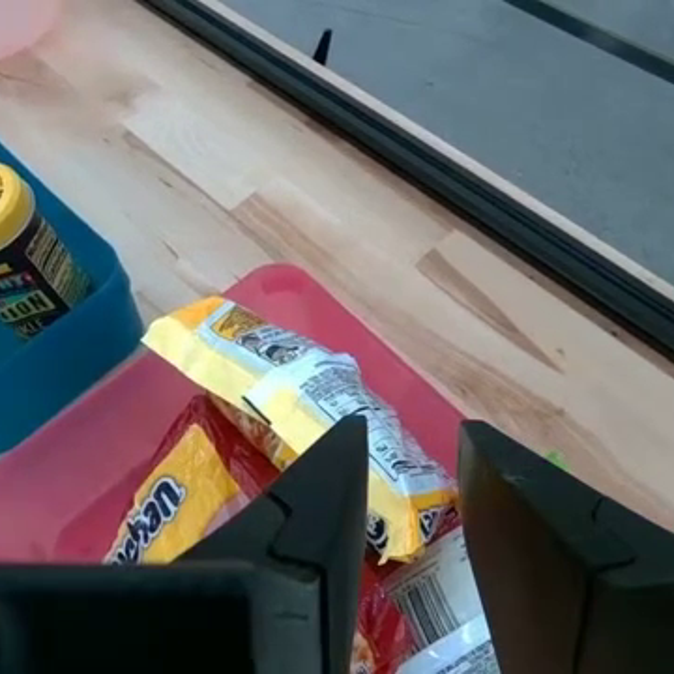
the yellow-and-white packet at (304, 395) lateral position vs fingertips: left: 0.029 meters
the yellow-and-white packet at (304, 395) approach depth from the jaw tips: 0.085 meters
